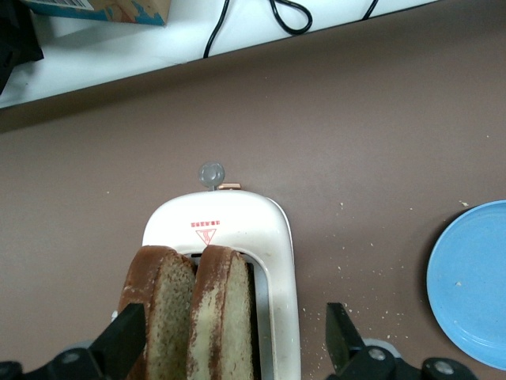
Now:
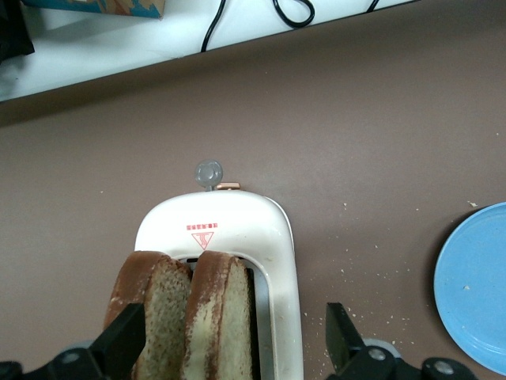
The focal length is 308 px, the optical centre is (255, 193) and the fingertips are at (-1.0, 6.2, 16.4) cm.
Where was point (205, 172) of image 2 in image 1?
[208, 173]
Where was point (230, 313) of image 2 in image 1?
[232, 301]
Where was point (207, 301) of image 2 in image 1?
[211, 289]
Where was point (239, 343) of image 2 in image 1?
[240, 331]
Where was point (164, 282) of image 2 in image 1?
[171, 274]
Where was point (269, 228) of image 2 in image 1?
[268, 226]
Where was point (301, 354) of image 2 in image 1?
[299, 347]
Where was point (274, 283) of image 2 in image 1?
[273, 276]
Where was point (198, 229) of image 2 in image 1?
[202, 226]
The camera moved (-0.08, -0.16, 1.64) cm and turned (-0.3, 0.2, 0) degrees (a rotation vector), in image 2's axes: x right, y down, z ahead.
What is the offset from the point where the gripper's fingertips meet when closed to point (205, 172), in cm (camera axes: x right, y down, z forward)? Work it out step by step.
Same point in image 1: (208, 173)
Lens distortion: small
Corrected for the turn = (208, 173) rotated by (0.3, -0.2, 0) degrees = (207, 171)
Shift in x = 207 - 205 = 2 px, too small to triangulate
Estimated depth ≈ 25.4 cm
Right of the camera = (x - centre x) * depth / focal length = (205 - 255) * 25.4 / 308 = -4.1 cm
Down from the camera = (y - centre y) * depth / focal length = (172 - 193) * 25.4 / 308 = -1.7 cm
From the fingertips = (right, down, depth) - fingertips = (-4.1, -1.7, 25.4) - (-1.0, 6.2, 16.4) = (-3.1, -7.9, 9.0) cm
Would closing now pinch that exact spot? no
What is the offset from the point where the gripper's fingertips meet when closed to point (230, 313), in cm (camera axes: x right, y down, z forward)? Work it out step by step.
Same point in image 1: (232, 301)
Lens distortion: small
Corrected for the turn = (232, 301) rotated by (0.3, -0.2, 0) degrees = (231, 299)
Shift in y = 299 - 313 = -14 px
Pixels from centre = 299 - 193 = 106 px
Depth = (focal length * move down - pixels from centre * move ahead) / shift = (308 * (-0.16) - 106 * 1.64) / (-14) = (-49.28 - 173.84) / (-14) = -223.12 / (-14) = 15.9 cm
Right of the camera = (x - centre x) * depth / focal length = (230 - 255) * 15.9 / 308 = -1.3 cm
Down from the camera = (y - centre y) * depth / focal length = (313 - 193) * 15.9 / 308 = 6.2 cm
From the fingertips = (right, down, depth) - fingertips = (-1.3, 6.2, 15.9) - (-1.0, 6.2, 16.4) = (-0.3, 0.0, -0.5) cm
Would closing now pinch that exact spot? yes
